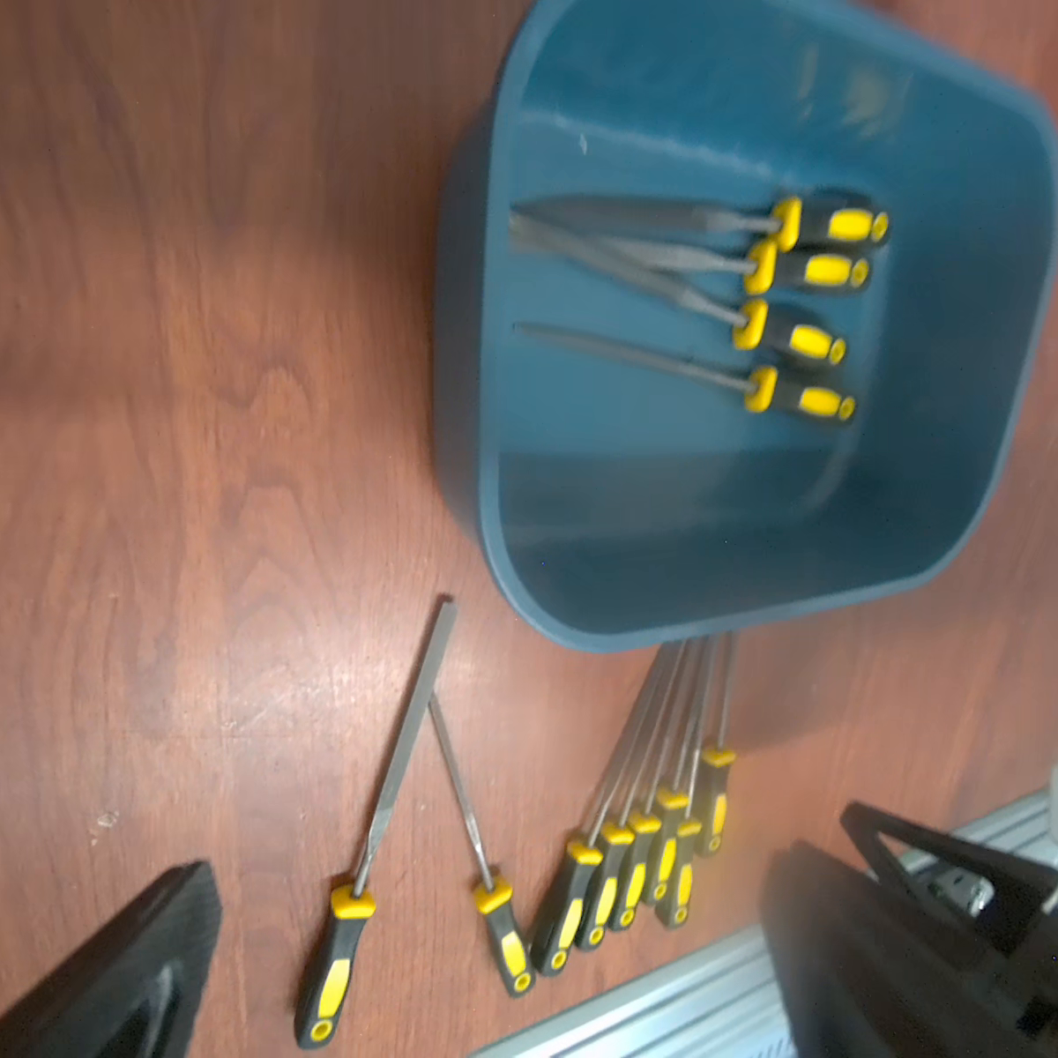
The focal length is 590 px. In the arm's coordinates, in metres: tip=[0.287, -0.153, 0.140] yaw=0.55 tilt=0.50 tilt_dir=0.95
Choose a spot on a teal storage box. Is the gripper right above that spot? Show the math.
Teal storage box: pixel (663, 516)
Spot straight below the gripper: (326, 600)
Error right in the picture ~ 0.144 m
Error up in the picture ~ 0.014 m
Picture right, in the arm's axes = (cos(yaw), sin(yaw)) = (cos(0.55), sin(0.55)) = (0.853, 0.523)
Picture up, in the arm's axes = (-sin(yaw), cos(yaw)) = (-0.523, 0.853)
Move = error right * picture right + error up * picture up = 0.144 * (0.853, 0.523) + 0.014 * (-0.523, 0.853) = (0.116, 0.087) m
Goal = tip + move = (0.287, -0.153) + (0.116, 0.087) = (0.403, -0.066) m
Distance to move = sqrt(0.116**2 + 0.087**2) = 0.145 m
Lined up (within 0.02 m)? 0.145 >= 0.02, so no
